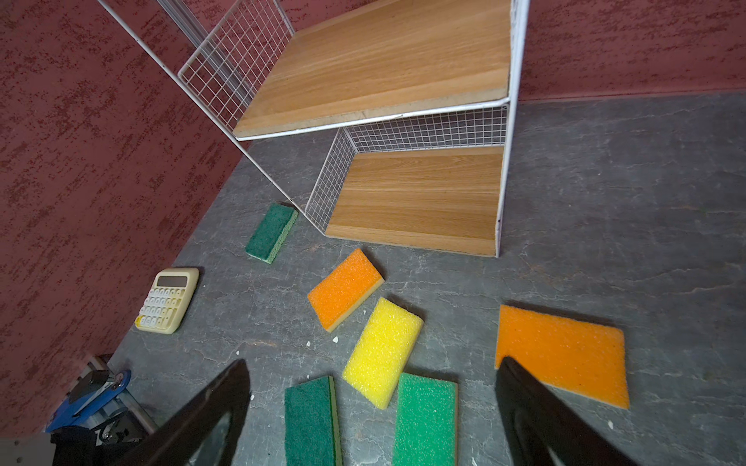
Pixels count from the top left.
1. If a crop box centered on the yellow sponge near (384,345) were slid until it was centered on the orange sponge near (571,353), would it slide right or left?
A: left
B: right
B
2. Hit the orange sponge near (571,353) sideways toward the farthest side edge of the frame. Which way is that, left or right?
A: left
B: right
A
